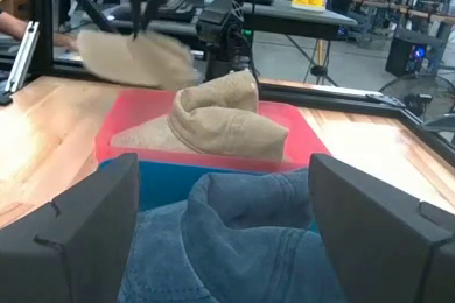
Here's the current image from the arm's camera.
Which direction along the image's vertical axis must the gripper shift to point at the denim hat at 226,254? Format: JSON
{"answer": "down"}
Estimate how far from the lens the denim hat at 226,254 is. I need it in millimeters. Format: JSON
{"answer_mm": 233}
